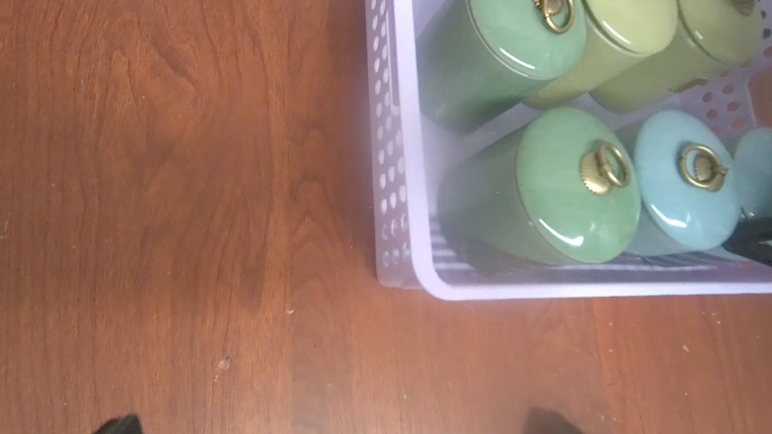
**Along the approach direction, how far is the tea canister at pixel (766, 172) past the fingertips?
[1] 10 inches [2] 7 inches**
2

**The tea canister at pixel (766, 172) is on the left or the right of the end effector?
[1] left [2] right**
2

